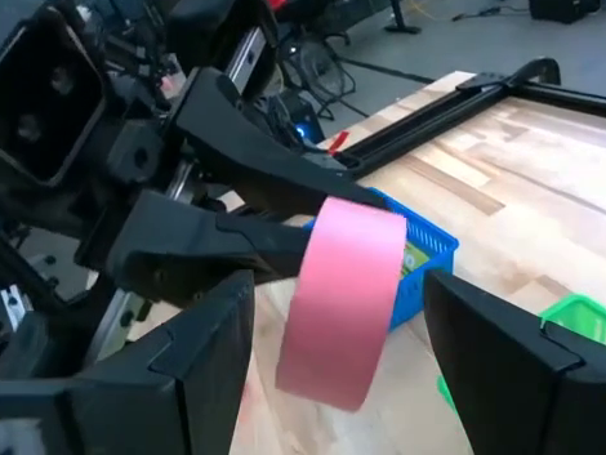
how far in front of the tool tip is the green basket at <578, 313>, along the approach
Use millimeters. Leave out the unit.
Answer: 134
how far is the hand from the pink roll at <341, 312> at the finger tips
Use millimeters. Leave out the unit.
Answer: 19
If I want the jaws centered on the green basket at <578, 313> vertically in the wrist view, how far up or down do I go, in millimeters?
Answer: 93 down
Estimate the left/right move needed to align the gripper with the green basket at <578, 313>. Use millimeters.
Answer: 162 to the right
